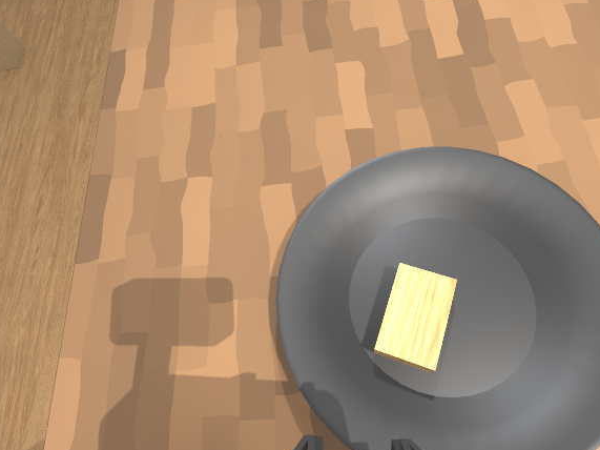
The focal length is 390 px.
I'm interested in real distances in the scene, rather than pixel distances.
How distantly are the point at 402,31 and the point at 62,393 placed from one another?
1.077ft

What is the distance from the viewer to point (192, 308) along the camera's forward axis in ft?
0.76

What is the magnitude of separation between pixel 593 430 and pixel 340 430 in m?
0.11

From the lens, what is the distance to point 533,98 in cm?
25.6

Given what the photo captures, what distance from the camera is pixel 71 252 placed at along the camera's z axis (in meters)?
1.05

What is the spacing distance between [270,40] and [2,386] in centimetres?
105.0

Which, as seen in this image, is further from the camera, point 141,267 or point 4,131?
point 4,131

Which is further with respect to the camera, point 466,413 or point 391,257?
point 391,257

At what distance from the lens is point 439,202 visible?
0.23m

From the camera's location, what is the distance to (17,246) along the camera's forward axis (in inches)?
42.52

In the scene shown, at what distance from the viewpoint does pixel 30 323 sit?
3.223ft

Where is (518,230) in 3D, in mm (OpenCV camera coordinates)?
(120, 3, 213)

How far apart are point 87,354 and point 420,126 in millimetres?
249

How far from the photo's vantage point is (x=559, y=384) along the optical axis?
17.8 cm

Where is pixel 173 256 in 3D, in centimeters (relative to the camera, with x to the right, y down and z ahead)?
(-7.9, 2.0, 24.8)

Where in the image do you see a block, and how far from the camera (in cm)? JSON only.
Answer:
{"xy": [416, 318], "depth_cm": 19.0}

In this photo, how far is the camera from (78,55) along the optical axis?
135.8 cm

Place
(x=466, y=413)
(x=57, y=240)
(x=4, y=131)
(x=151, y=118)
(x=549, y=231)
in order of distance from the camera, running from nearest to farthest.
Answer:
1. (x=466, y=413)
2. (x=549, y=231)
3. (x=151, y=118)
4. (x=57, y=240)
5. (x=4, y=131)

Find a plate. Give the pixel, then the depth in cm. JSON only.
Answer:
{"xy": [507, 328], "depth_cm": 19.8}
